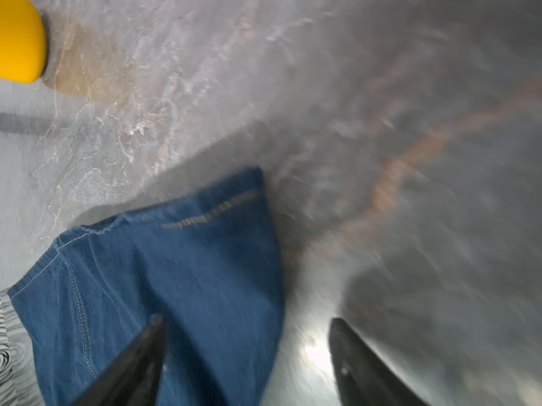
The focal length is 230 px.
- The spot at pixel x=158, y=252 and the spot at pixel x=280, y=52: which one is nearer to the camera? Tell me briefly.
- Should be the spot at pixel x=280, y=52.
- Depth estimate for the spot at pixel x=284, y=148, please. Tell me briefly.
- 11.2 centimeters, roughly.
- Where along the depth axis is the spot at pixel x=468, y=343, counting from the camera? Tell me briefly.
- Somewhere near 8.8 centimeters.
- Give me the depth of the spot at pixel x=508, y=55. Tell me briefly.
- Roughly 7.7 centimeters.
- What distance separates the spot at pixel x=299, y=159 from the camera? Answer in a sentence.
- It's about 10.9 centimeters away.
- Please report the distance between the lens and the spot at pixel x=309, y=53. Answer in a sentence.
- It's about 10.2 centimeters away.
